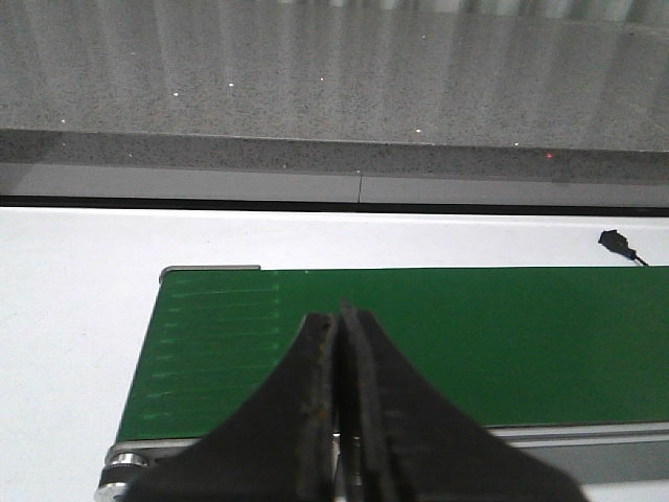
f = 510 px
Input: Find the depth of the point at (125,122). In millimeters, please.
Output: Approximately 563 millimeters.
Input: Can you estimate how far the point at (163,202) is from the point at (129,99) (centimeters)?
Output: Approximately 13.1 centimeters.
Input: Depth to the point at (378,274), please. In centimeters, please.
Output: Approximately 42.4 centimeters.
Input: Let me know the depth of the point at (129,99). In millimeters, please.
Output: Approximately 616 millimeters.
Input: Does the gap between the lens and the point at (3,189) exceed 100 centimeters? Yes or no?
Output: No.
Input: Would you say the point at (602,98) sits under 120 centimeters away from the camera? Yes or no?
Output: Yes.
